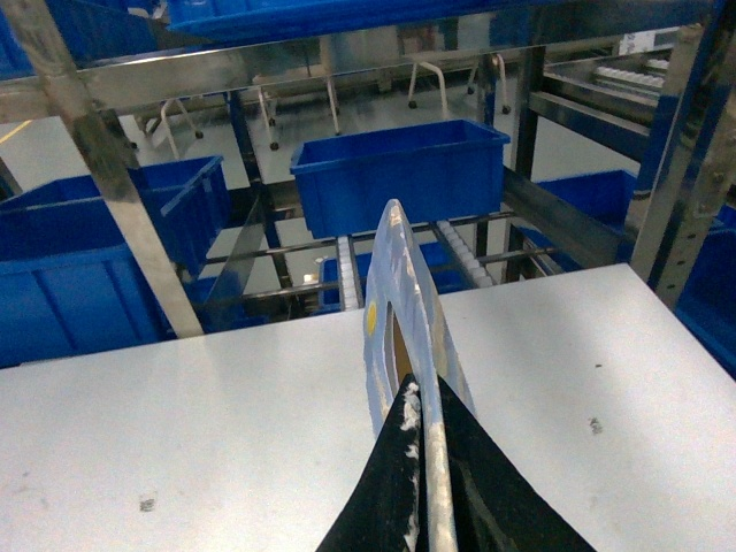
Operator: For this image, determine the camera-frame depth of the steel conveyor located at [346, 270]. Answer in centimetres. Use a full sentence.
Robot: From the viewpoint of this photo, the steel conveyor located at [346, 270] is 88.3 cm away.
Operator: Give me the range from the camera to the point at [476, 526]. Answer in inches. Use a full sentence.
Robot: The point at [476, 526] has a depth from the camera of 2.6 in.
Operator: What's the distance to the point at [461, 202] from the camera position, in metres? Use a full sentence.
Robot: From where the picture was taken, the point at [461, 202] is about 1.047 m away.
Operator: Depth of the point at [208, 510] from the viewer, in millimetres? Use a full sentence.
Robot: The point at [208, 510] lies at roughly 436 mm from the camera.
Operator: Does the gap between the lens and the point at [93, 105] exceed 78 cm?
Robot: nope
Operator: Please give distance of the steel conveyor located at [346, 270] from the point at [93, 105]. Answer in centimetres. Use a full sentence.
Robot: distance from the steel conveyor located at [346, 270] to the point at [93, 105] is roughly 51.3 cm
